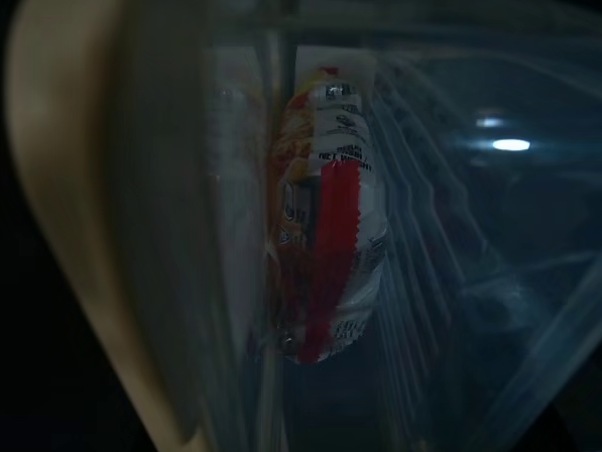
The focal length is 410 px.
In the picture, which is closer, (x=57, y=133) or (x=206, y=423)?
(x=206, y=423)

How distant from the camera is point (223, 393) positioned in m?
0.11

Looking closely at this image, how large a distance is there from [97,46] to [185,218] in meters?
0.06

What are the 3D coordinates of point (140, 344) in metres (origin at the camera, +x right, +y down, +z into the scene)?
(-0.045, 0.033, 0.115)

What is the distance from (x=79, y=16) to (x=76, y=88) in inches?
0.82

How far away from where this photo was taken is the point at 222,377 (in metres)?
0.11

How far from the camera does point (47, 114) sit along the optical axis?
135 mm

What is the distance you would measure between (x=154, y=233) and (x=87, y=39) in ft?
0.20

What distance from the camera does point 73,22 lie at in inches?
4.74

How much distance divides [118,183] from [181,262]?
0.125 ft

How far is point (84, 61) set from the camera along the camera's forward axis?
0.12m

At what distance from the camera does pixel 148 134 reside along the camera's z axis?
0.458ft

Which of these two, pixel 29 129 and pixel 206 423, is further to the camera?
pixel 29 129

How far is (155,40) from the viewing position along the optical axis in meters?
0.14

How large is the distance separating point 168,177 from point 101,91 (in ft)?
0.11

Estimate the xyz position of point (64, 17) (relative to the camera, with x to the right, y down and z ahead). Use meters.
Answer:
(-0.070, -0.061, 0.120)

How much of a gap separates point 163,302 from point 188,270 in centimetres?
1.3

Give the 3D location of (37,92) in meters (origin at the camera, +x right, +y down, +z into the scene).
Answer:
(-0.081, -0.041, 0.126)

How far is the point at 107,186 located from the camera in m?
0.15

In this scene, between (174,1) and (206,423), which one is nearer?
(206,423)

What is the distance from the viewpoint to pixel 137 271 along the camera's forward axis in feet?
0.40
